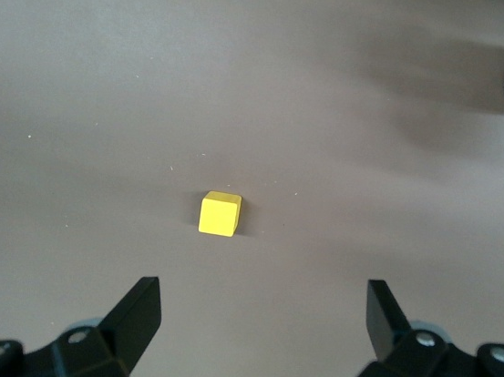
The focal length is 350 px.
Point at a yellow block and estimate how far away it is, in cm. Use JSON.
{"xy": [220, 208], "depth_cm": 49.4}
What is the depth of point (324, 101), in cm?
51.8
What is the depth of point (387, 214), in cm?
54.4
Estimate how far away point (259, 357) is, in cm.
58.4
